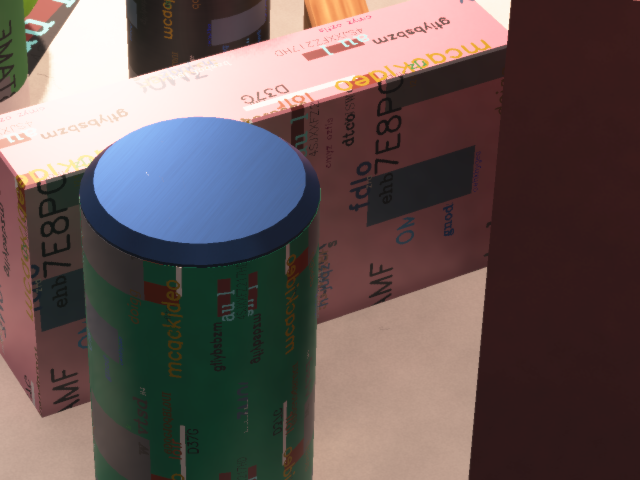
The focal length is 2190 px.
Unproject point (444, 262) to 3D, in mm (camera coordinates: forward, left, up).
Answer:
(752, -43, -8)

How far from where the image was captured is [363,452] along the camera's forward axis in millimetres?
691

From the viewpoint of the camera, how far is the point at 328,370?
72.1 cm

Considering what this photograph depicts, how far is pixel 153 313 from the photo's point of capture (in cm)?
58.8

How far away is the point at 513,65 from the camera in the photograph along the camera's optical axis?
0.507m

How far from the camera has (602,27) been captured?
0.496 m

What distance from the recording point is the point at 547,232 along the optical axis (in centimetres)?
53.5

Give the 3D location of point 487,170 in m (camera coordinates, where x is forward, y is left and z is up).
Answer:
(0.736, -0.056, 0.023)

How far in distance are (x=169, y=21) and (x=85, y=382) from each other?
0.150 meters

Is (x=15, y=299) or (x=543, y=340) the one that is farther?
(x=15, y=299)

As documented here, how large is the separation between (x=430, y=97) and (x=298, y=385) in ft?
0.413

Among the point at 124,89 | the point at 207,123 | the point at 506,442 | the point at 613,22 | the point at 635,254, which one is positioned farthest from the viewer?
the point at 124,89

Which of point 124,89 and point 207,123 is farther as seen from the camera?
point 124,89

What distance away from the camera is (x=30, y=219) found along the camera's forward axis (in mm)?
650

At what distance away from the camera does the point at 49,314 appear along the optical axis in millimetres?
676
